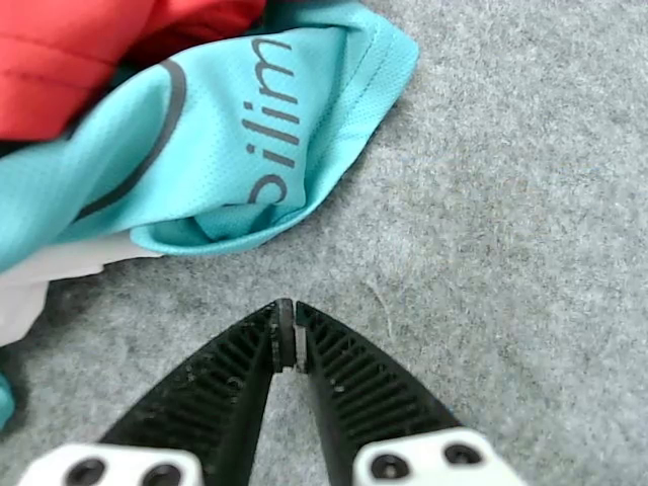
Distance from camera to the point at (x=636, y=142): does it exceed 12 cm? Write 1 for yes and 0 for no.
1
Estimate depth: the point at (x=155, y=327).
15.5 cm.
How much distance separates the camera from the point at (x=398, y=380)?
9.5 cm.
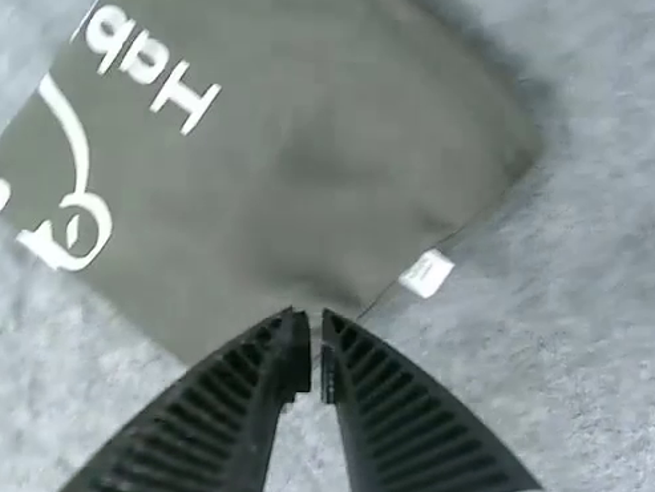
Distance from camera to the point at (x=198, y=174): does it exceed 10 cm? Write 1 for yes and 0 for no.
1
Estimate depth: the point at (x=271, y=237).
23.9 cm.
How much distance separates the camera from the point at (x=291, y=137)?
22.8 cm.
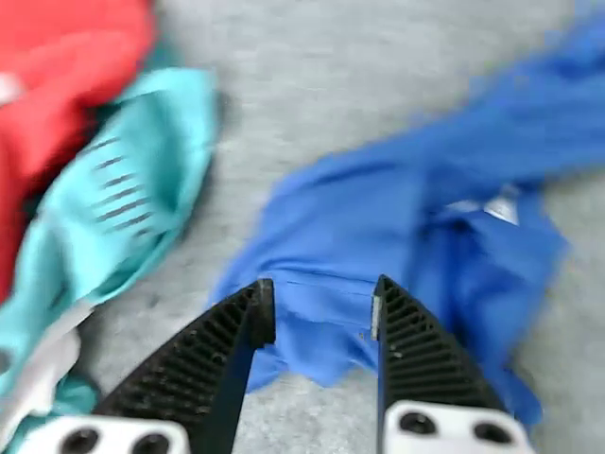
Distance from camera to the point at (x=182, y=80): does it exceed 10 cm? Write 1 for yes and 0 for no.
1
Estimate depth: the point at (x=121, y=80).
21.2 cm.
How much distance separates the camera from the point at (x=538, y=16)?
21.3 cm.
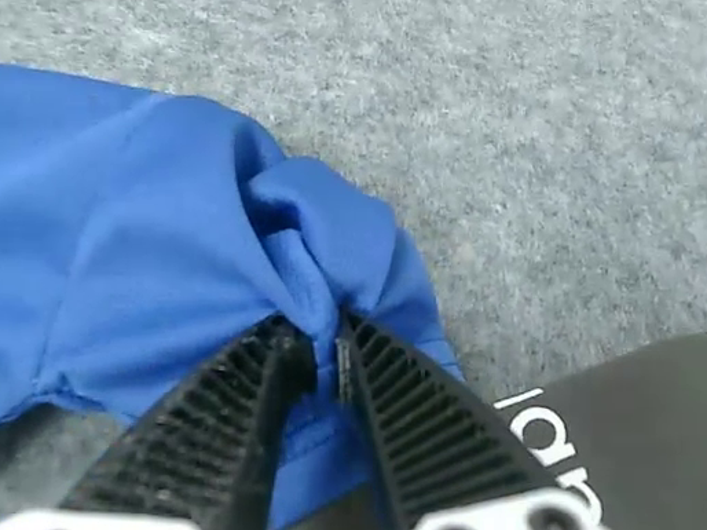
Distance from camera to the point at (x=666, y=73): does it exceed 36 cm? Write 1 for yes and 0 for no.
0
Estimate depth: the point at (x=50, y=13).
19.4 cm.
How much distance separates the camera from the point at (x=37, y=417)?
15.3 cm.
